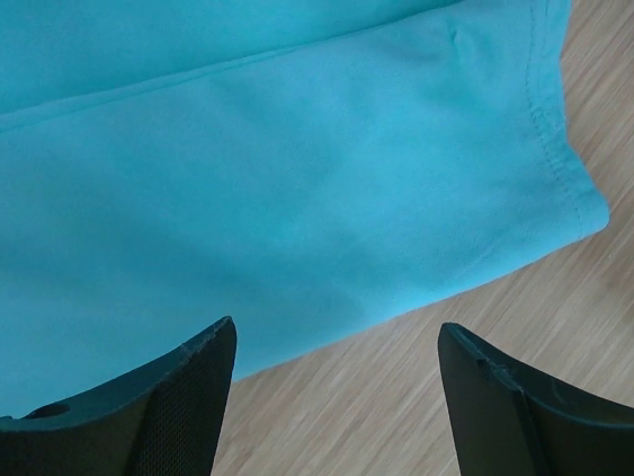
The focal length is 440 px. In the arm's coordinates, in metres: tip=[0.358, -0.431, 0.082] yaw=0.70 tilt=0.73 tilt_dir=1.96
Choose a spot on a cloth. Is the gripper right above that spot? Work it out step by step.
Cloth: pixel (310, 169)
Going straight down, the gripper lands at: (309, 291)
Error right in the image ≈ 0.001 m
Error up in the image ≈ 0.054 m
Image right, in the arm's axes = (cos(yaw), sin(yaw)) = (cos(0.70), sin(0.70)) = (0.765, 0.644)
Image up, in the arm's axes = (-sin(yaw), cos(yaw)) = (-0.644, 0.765)
Move = error right × image right + error up × image up = 0.001 × (0.765, 0.644) + 0.054 × (-0.644, 0.765) = (-0.034, 0.042) m
Target = tip + move = (0.358, -0.431) + (-0.034, 0.042) = (0.324, -0.389) m
Length of the move = √((-0.034)² + 0.042²) = 0.054 m
Lined up (within 0.02 m)? 0.054 ≥ 0.02, so no
